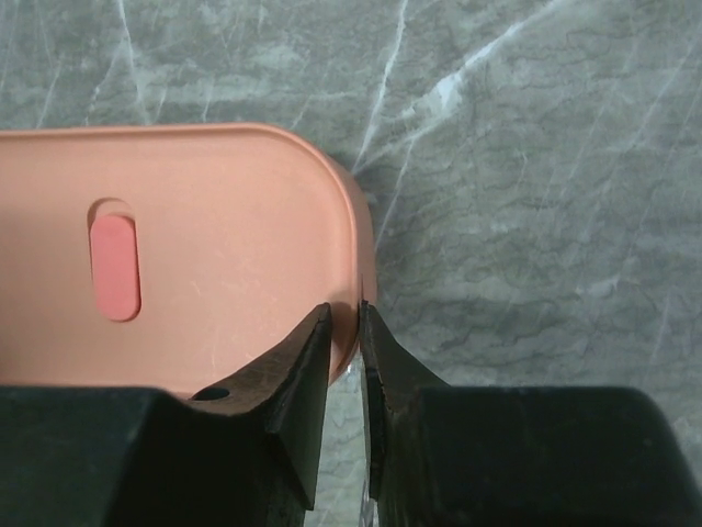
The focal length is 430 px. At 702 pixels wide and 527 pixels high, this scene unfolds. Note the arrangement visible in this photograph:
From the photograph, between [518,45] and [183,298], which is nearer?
[183,298]

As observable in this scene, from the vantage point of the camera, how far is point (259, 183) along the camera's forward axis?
145 millimetres

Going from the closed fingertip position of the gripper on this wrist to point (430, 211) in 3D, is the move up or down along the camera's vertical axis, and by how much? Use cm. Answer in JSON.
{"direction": "up", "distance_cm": 4.0}

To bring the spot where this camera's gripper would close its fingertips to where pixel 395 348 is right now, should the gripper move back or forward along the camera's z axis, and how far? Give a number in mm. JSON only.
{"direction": "back", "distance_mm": 47}

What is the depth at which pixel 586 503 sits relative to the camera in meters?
0.029

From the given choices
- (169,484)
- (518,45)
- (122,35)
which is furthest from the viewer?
(122,35)

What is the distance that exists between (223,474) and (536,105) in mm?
178

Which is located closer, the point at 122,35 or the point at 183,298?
the point at 183,298

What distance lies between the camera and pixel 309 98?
0.630 ft

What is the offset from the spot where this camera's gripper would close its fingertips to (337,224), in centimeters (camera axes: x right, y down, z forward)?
(-0.2, -3.1, -0.6)

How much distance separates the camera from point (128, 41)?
205 millimetres

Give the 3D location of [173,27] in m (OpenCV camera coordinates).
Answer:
(-0.087, -0.109, 0.200)

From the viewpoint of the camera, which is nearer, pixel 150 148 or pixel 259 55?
pixel 150 148

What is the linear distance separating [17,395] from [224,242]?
118 millimetres

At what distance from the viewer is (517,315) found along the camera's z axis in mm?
185

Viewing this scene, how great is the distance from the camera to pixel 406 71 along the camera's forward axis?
0.603 feet

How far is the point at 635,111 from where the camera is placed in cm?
16.9

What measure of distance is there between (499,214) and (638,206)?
0.054 meters

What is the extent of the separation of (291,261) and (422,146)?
0.265 ft

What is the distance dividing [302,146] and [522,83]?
10.0 centimetres

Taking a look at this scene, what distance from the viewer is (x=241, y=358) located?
0.156 meters

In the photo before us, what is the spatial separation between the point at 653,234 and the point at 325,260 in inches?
5.25

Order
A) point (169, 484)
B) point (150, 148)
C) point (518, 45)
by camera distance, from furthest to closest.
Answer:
point (518, 45) → point (150, 148) → point (169, 484)

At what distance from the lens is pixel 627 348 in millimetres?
178

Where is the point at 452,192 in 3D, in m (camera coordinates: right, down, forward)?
(0.040, -0.029, 0.185)

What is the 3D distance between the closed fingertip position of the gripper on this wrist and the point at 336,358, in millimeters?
16

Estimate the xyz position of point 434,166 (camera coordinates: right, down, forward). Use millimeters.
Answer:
(32, -41, 185)
